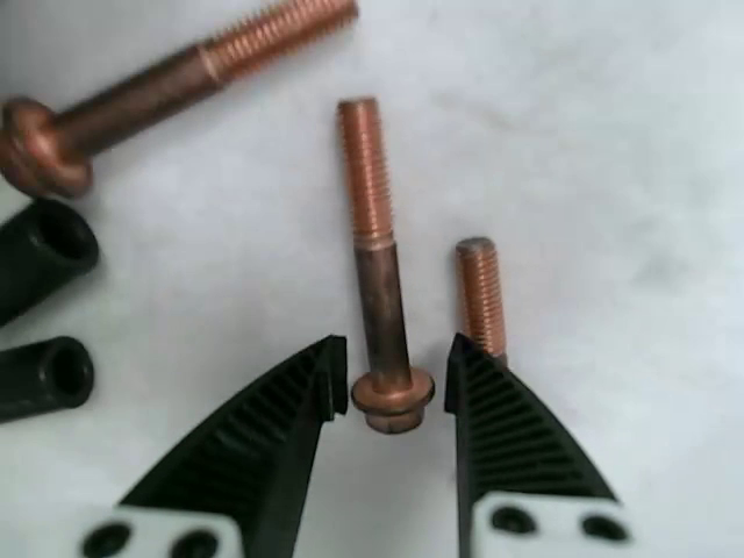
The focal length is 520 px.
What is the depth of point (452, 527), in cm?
16.2
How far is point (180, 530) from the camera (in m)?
0.073
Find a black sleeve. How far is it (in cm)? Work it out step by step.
Pixel: (41, 250)
Opposite edges: (8, 220), (54, 291)
Size in pixels = √((54 - 8)² + (291 - 220)²) = 85 px
Real size ≈ 1.8 cm
Depth = focal length · real size / size in pixels = 520 · 1.8 / 85 = 11.0 cm
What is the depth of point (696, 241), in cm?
12.9
